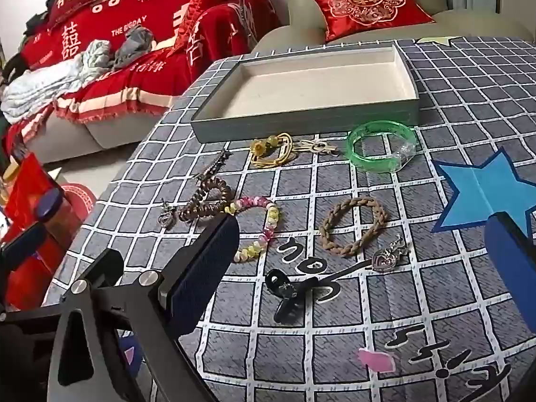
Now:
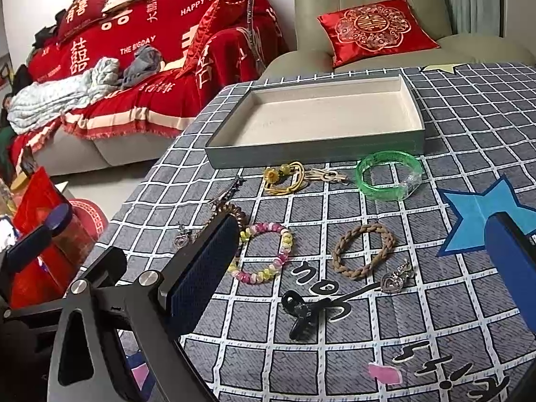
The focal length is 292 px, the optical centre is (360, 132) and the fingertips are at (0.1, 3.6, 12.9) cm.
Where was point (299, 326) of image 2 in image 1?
[284, 308]
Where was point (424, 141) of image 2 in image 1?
[418, 112]
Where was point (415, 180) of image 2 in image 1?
[409, 151]
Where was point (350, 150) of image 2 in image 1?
[341, 121]
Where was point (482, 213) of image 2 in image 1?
[480, 187]
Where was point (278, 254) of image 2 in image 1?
[263, 230]
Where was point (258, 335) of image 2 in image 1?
[242, 318]
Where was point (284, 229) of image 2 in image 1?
[270, 204]
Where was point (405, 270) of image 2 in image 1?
[398, 246]
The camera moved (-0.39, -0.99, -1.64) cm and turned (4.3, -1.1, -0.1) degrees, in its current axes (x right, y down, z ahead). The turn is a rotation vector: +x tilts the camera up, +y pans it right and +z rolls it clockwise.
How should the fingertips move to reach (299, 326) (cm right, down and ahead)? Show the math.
Same point in image 1: (284, 308)
Lens distortion: significant, but it mostly cancels in the depth
With the camera's turn undone = (284, 308) rotated by (-4.3, 1.1, 0.1) degrees = (286, 338)
Disparity in x = 286 − 299 = -13 px
Pixels from centre = 286 − 360 = -74 px
Depth = (focal length × move right − pixels from centre × move ahead) / disparity = (292 × (-0.39) − (-74) × (-1.64)) / (-13) = (-113.88 − 121.36) / (-13) = -235.24 / (-13) = 18.1 cm
Right of the camera ≈ -4.6 cm
Down from the camera ≈ 14.6 cm
Offset = (right, down, depth) − fingertips = (-4.6, 14.6, 18.1) − (0.1, 3.6, 12.9) = (-4.7, 11.0, 5.2) cm
Between the fingers? no
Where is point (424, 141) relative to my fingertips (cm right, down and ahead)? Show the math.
Same point in image 1: (418, 112)
Lens distortion: small
With the camera's turn undone = (418, 112) rotated by (-4.3, 1.1, 0.1) degrees = (424, 134)
Disparity in y = 134 − 141 = -7 px, too small to triangulate
Estimated depth ≈ 34.9 cm
Right of the camera = (x − centre x) × depth / focal length = (424 − 360) × 34.9 / 292 = 7.6 cm
Down from the camera = (y − centre y) × depth / focal length = (141 − 132) × 34.9 / 292 = 1.1 cm
Offset = (right, down, depth) − fingertips = (7.6, 1.1, 34.9) − (0.1, 3.6, 12.9) = (7.5, -2.5, 22.0) cm
Between the fingers? no
